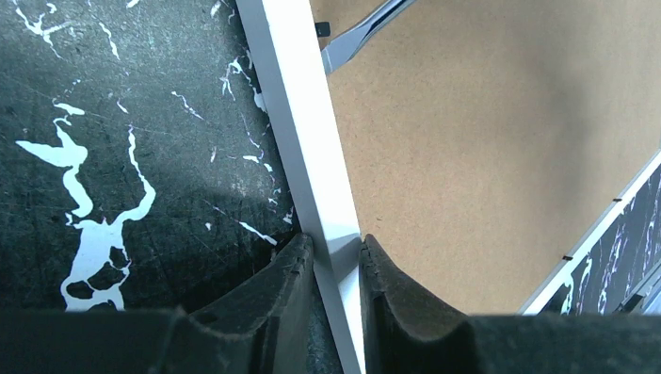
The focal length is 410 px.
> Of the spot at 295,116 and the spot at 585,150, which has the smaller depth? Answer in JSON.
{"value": "spot at 295,116"}
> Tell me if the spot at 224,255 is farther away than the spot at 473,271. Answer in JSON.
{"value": false}
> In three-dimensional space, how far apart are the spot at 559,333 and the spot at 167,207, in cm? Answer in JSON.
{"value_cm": 10.7}
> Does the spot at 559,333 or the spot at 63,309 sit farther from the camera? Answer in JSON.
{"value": "spot at 63,309"}
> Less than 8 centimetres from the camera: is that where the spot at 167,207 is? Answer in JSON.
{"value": false}
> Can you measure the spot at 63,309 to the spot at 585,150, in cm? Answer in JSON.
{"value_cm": 31.8}
